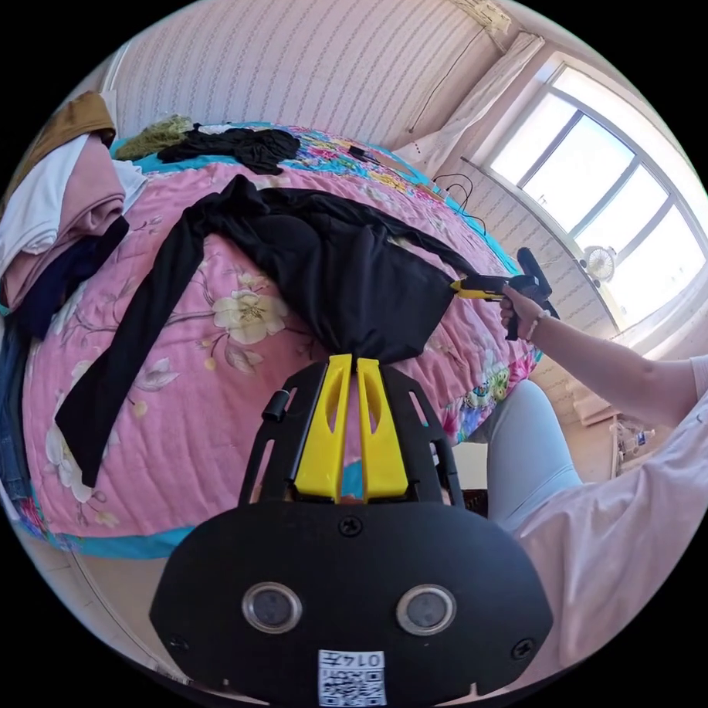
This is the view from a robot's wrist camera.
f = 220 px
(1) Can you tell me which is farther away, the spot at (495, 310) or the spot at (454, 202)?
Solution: the spot at (454, 202)
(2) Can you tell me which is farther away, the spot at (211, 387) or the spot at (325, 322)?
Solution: the spot at (325, 322)
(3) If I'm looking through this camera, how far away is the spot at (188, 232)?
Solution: roughly 0.276 m
